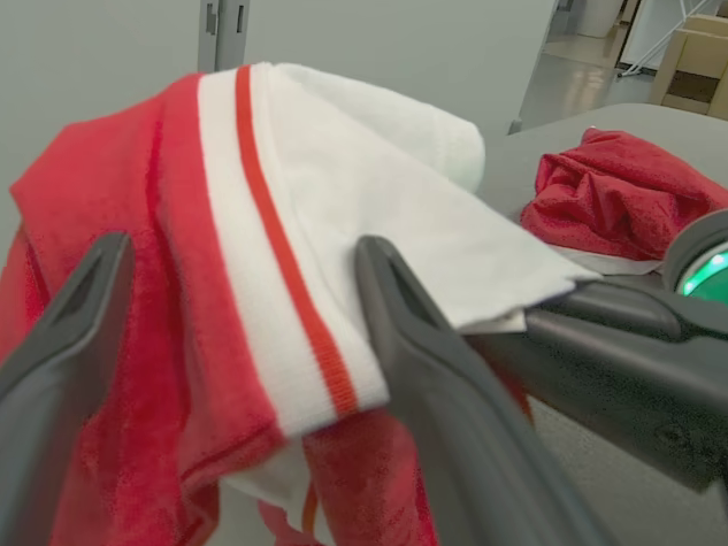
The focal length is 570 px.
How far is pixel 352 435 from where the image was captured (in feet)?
0.330

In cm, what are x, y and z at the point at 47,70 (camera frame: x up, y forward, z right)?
(21.3, 52.0, -32.6)

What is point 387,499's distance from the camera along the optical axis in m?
0.109

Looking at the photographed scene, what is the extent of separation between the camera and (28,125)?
0.527m

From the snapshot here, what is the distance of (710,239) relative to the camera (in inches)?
6.94

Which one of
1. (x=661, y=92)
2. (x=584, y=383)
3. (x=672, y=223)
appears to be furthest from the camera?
(x=661, y=92)

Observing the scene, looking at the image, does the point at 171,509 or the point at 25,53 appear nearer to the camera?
the point at 171,509

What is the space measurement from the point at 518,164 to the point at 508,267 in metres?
0.641

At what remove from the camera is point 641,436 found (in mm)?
128

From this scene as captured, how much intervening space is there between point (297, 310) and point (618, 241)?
46.8cm

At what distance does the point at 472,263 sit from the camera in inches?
5.03

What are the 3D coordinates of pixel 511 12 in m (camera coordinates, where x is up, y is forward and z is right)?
(0.555, 1.240, 0.310)

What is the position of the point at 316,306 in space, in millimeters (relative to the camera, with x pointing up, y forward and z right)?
(-6, 99, -8)

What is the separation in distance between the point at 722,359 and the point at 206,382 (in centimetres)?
10.1

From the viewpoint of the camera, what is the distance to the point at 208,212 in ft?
0.349

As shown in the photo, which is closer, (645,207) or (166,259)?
(166,259)

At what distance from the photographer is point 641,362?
0.124m

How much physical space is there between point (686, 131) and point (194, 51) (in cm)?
84.4

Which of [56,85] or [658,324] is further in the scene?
[56,85]

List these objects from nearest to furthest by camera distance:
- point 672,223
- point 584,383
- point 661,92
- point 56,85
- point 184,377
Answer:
point 184,377, point 584,383, point 672,223, point 56,85, point 661,92

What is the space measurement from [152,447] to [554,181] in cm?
49.9

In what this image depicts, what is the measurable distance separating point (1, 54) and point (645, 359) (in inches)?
22.91

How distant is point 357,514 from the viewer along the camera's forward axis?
0.109m
